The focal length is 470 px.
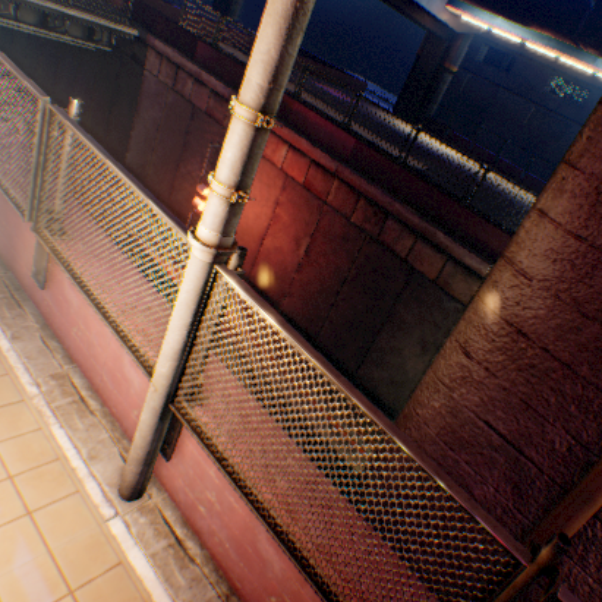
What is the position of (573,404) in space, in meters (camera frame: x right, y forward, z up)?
(1.95, 3.14, -0.74)

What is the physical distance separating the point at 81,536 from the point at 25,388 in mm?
1524

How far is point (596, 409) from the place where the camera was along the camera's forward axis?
3033 millimetres

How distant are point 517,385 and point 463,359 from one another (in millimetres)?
470

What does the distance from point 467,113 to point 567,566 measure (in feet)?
172

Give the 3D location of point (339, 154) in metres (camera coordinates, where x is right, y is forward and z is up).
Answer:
(1.35, 15.47, 4.90)

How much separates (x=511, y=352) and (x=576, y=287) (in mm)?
679

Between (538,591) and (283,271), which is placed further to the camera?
(283,271)

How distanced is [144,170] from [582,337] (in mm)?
23005

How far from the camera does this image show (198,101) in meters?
19.6

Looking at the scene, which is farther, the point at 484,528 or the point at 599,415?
the point at 599,415

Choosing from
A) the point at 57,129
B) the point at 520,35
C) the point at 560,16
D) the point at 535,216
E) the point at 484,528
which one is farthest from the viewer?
the point at 520,35

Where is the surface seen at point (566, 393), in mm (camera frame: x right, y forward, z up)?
(1911, 3160, -663)

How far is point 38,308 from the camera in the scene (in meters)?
5.32

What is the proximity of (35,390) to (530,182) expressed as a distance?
33.7 meters

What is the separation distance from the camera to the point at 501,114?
136 feet

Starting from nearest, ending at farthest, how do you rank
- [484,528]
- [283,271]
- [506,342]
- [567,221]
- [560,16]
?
[484,528] < [567,221] < [506,342] < [283,271] < [560,16]

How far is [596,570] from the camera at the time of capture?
10.5ft

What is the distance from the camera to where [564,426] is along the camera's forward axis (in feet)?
10.5

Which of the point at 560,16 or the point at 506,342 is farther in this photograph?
the point at 560,16

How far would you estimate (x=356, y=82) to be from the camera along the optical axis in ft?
127

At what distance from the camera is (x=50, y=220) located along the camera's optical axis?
4.59m

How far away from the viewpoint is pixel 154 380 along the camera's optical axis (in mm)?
3358
